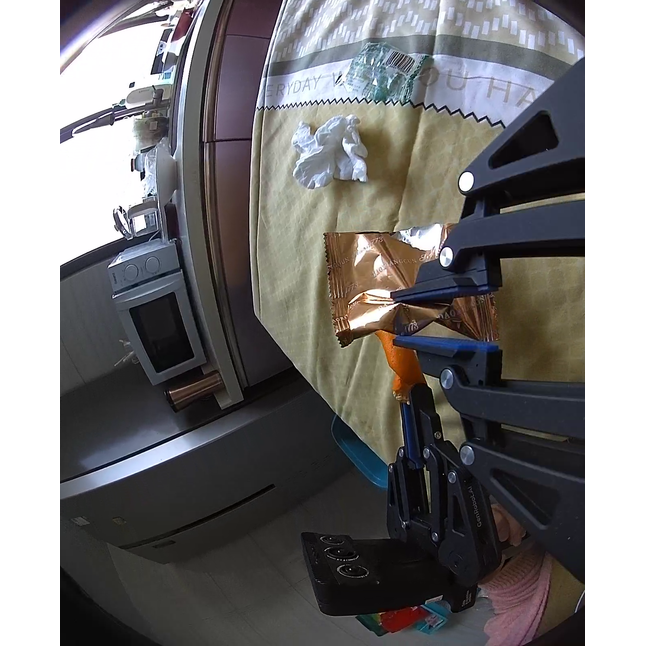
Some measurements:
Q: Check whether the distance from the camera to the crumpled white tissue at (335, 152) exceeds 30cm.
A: No
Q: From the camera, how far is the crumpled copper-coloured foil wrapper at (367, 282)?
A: Somewhere near 14.1cm.
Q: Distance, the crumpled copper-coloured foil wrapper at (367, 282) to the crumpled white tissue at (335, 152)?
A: Around 12.7cm.
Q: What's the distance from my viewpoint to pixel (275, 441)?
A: I'd estimate 79.5cm.
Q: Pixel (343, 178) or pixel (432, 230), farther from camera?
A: I think pixel (343, 178).
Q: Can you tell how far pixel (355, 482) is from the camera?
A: About 134.9cm from the camera.
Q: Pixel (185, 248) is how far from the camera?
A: Somewhere near 52.7cm.
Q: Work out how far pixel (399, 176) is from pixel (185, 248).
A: I'd say 57.9cm.
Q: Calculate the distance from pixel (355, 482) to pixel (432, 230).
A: About 163.6cm apart.
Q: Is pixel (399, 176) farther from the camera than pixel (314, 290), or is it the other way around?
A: That would be pixel (314, 290).
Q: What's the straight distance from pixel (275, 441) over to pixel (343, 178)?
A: 85.1cm
